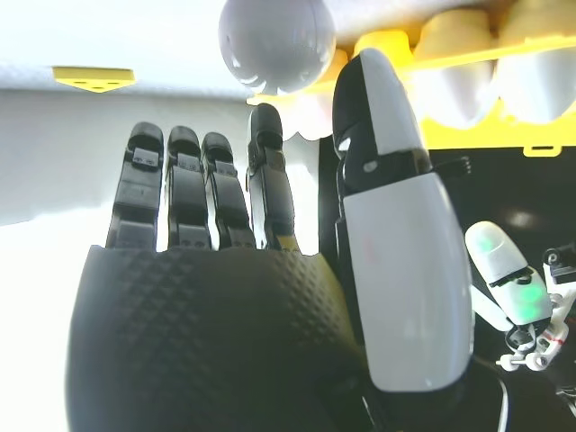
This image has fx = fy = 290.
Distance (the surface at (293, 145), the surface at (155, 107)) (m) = 0.194
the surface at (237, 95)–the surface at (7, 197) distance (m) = 0.254
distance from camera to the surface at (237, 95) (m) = 0.339
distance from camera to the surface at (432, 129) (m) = 0.273
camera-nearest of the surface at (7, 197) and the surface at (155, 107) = surface at (7, 197)
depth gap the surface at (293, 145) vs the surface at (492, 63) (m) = 0.294
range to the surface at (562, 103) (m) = 0.128
